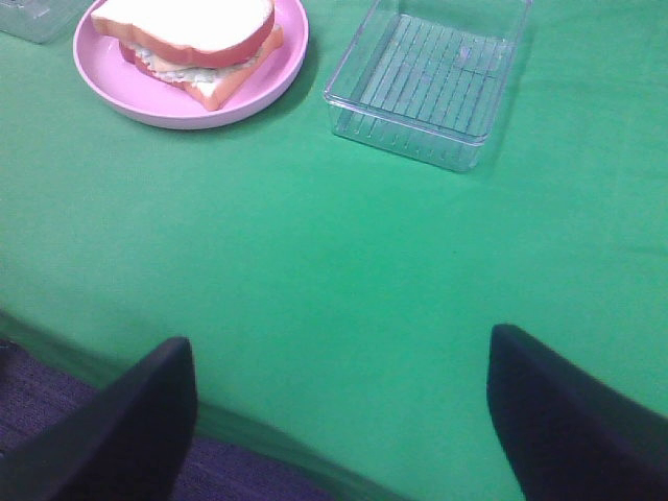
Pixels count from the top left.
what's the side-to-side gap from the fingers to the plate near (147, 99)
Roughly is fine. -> 6 inches left.
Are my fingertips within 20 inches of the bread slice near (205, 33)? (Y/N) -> Y.
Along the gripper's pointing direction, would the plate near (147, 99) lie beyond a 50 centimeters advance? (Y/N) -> N.
